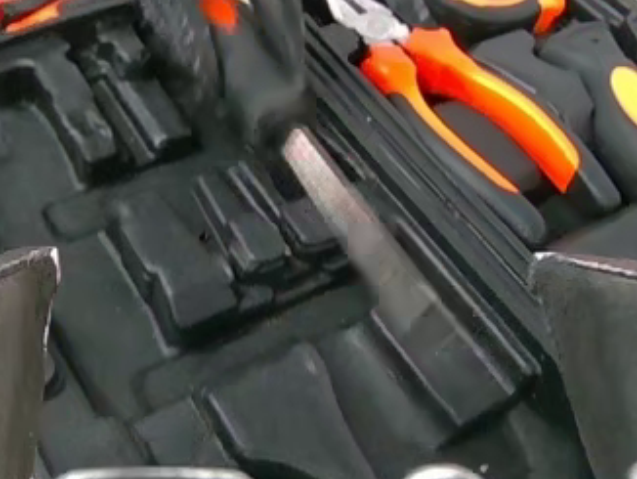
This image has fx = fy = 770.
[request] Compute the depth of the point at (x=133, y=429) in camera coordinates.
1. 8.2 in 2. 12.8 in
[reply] 1
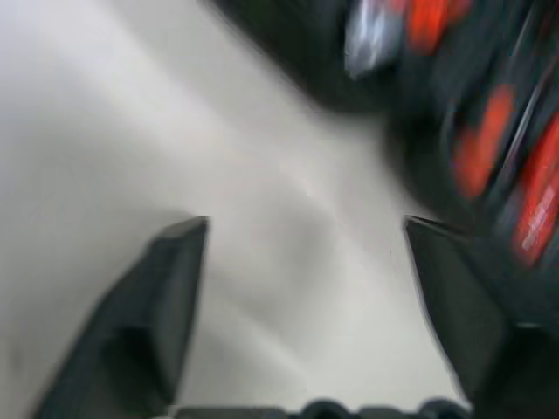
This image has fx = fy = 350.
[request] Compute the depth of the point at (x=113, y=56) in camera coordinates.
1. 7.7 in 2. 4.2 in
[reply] 2
